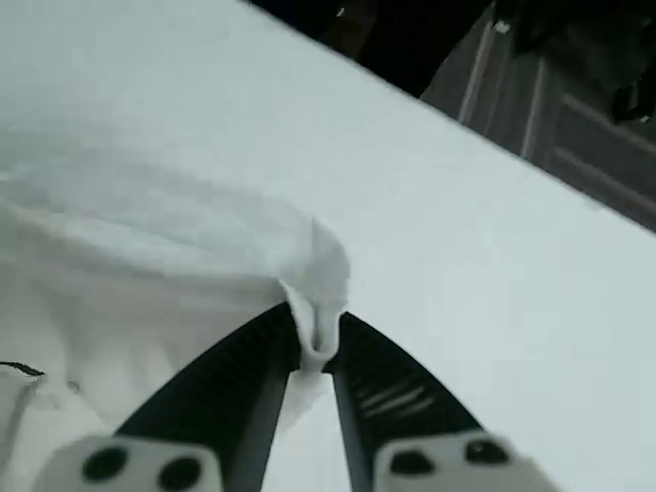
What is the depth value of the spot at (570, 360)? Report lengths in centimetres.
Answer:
Looks like 38.5 cm.
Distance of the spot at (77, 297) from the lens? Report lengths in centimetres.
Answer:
26.9 cm, roughly.
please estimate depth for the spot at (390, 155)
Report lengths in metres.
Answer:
It's about 0.409 m away.
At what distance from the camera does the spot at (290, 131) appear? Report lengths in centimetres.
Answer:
About 39.0 cm.
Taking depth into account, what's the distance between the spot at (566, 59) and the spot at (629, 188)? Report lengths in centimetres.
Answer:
I get 51.6 cm.
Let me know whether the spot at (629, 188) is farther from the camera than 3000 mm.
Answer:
No
